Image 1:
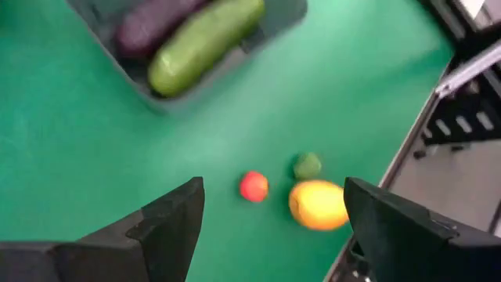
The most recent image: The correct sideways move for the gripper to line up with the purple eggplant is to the left.
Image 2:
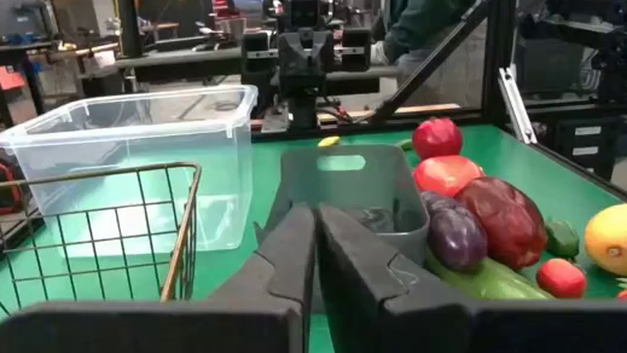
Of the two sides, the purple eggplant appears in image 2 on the right.
